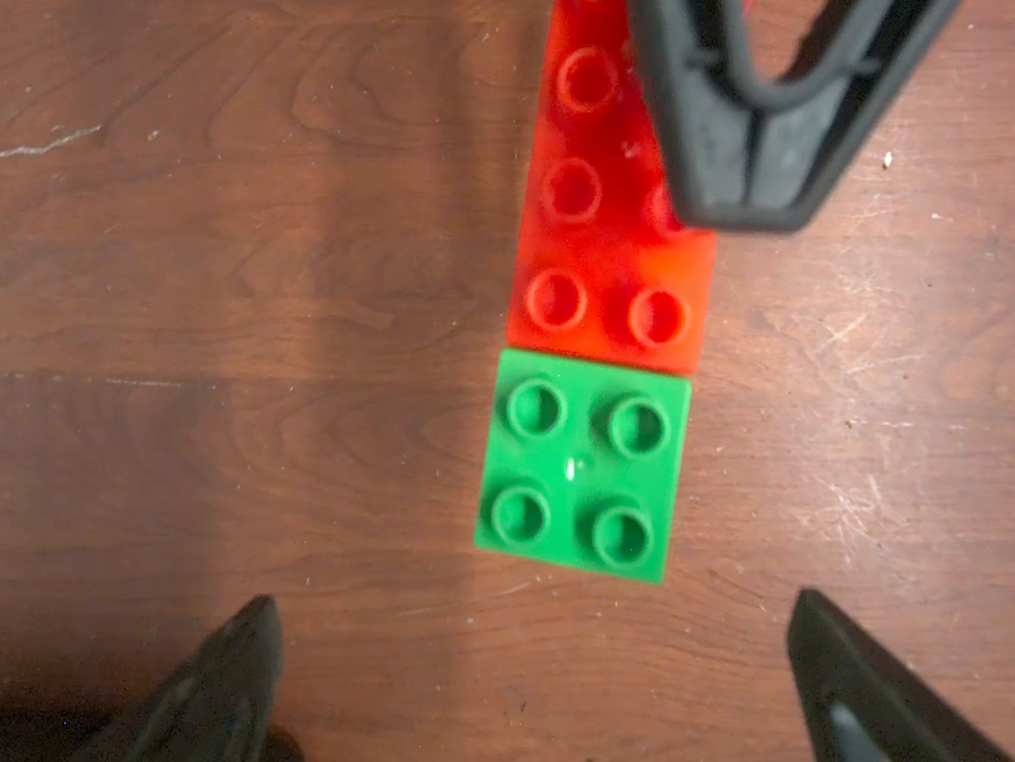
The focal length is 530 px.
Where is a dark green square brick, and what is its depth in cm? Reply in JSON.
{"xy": [590, 424], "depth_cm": 8.5}
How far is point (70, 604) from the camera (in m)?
0.247
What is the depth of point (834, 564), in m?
0.215
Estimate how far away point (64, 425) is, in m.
0.248
